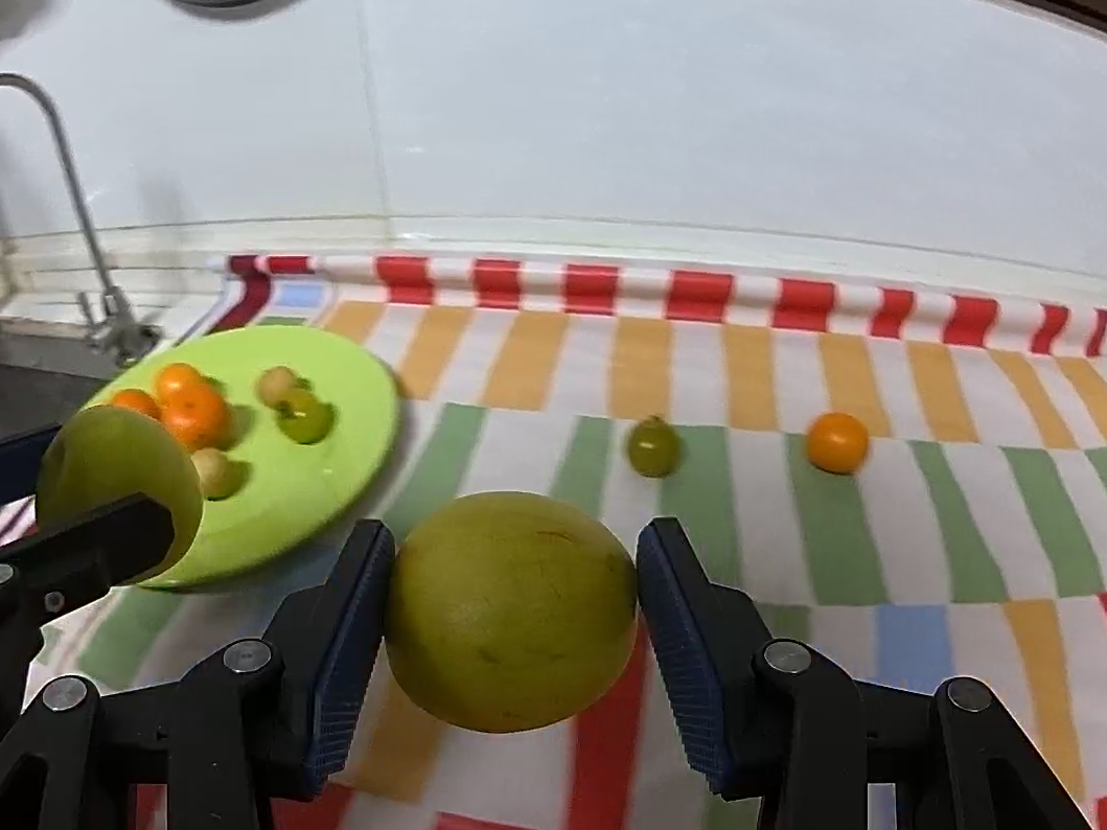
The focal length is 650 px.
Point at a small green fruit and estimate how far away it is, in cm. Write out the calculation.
Position in the image: (653, 446)
Endpoints: (639, 421), (667, 477)
Size in pixels = sqrt((667 - 639)**2 + (477 - 421)**2) = 63 px
Real size ~ 3.2 cm
Distance = focal length * real size / size in pixels = 650 * 3.2 / 63 = 33.0 cm
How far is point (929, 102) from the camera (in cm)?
33.2
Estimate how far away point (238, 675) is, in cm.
7.1
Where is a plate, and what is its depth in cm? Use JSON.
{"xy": [350, 415], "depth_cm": 35.4}
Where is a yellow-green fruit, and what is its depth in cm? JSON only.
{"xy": [512, 614], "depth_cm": 9.8}
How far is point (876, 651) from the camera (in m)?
0.221
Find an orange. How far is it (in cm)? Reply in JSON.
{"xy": [836, 441], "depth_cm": 30.0}
